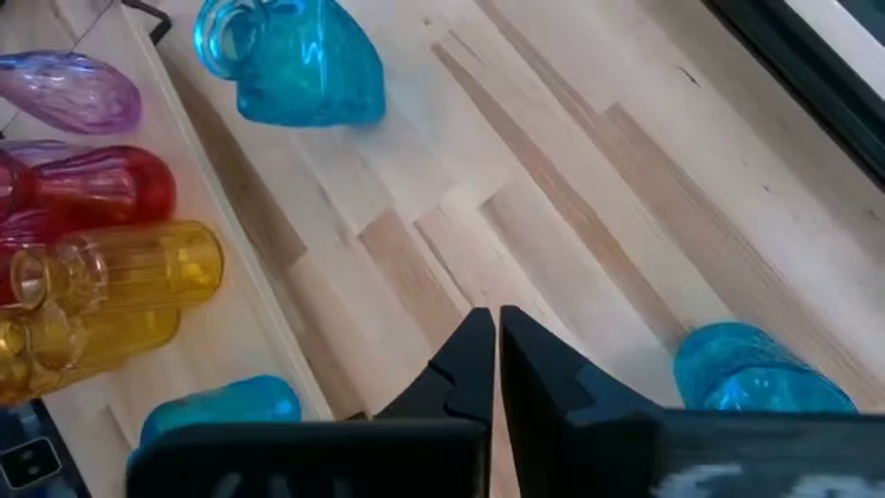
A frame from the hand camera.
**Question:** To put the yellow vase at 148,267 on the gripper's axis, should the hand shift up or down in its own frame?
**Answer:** down

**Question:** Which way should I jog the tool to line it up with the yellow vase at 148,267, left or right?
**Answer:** left

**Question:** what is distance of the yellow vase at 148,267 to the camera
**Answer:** about 294 millimetres

